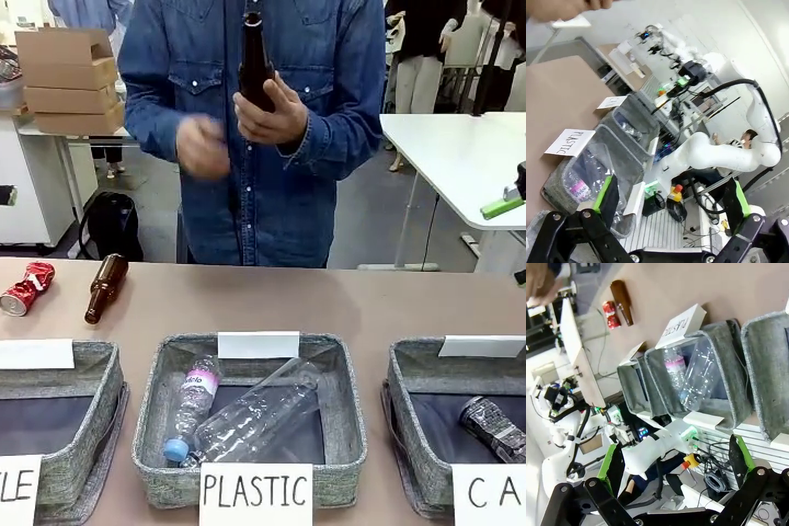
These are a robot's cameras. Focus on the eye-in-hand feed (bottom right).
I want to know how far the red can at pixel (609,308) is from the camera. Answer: I'd estimate 81.5 centimetres.
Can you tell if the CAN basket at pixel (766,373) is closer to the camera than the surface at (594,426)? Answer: Yes.
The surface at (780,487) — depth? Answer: Depth: 8.5 centimetres.
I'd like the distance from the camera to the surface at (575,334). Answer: Its depth is about 185.4 centimetres.
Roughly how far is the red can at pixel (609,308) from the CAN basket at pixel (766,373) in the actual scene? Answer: Approximately 72.7 centimetres.
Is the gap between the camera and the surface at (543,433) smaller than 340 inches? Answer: Yes.
